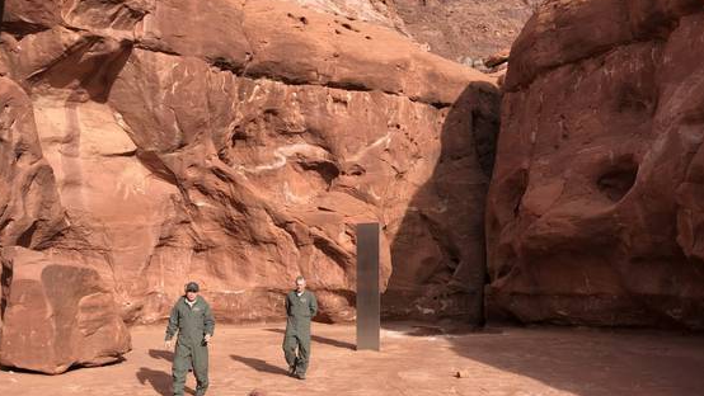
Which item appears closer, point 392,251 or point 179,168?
point 179,168

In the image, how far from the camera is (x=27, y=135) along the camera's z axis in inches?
475

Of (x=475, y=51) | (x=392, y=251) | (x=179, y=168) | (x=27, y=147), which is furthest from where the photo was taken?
(x=475, y=51)

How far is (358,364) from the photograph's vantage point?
10450mm

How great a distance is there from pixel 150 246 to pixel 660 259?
9641mm

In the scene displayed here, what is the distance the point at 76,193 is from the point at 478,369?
7.99m

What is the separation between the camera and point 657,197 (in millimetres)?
11975

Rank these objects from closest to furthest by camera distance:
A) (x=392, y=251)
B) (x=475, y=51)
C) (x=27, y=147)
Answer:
1. (x=27, y=147)
2. (x=392, y=251)
3. (x=475, y=51)

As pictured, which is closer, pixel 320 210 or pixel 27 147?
pixel 27 147

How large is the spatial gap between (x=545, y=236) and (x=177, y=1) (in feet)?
29.9

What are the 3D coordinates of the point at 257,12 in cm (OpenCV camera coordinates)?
(-221, -434, 1643)

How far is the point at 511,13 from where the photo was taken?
199 feet

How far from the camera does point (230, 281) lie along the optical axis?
1493 centimetres

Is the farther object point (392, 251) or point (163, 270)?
point (392, 251)

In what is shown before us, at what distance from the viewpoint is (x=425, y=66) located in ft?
60.7

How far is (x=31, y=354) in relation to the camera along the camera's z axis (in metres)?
8.83

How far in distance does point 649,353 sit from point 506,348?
89.3 inches

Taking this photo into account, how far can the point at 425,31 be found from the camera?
153 feet

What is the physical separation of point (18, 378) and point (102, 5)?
786 cm

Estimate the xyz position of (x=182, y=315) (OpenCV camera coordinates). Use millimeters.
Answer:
(-1941, 1345, 8046)

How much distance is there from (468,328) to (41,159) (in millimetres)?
9929

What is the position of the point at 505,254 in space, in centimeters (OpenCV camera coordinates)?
(362, 134, 1670)

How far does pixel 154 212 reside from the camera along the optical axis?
46.1 feet
